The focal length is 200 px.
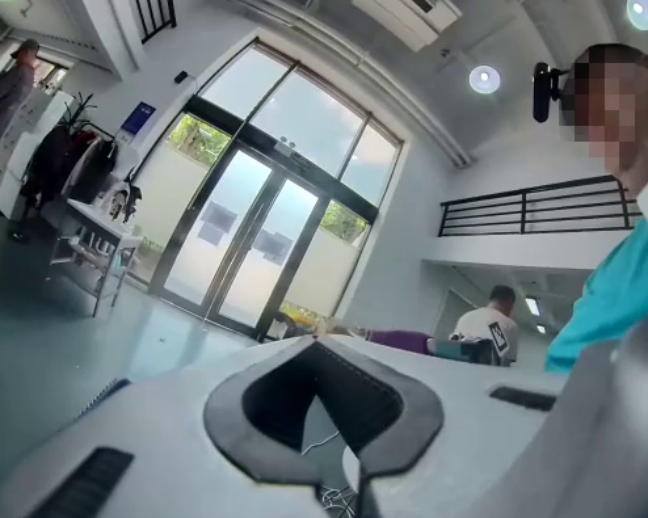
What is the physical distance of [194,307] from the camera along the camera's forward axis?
7.609ft

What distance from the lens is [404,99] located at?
282.9 cm

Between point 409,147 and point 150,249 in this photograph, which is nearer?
point 150,249

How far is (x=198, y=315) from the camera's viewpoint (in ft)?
7.708

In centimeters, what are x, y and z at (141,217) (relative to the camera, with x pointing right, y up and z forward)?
(-236.8, 49.5, 194.6)

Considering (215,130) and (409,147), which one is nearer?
(215,130)

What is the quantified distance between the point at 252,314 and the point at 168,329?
1.138m

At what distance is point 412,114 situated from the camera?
3057 millimetres

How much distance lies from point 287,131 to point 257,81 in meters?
1.060

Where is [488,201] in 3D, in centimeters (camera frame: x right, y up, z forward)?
(292.4, 94.5, 288.3)

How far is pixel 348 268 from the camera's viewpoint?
3.226m

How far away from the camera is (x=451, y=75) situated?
2.630m

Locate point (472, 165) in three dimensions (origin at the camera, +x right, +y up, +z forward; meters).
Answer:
(3.173, 1.875, 3.392)

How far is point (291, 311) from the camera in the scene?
113.02 inches

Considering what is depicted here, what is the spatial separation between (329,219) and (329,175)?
0.711 metres

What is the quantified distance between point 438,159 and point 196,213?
15.322 ft

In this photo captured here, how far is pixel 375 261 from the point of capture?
3.091 m

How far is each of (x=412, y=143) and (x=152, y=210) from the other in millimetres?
4507

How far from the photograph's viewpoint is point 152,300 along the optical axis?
1.977 meters

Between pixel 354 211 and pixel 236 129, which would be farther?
pixel 354 211

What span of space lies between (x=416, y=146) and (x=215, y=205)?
3770 millimetres
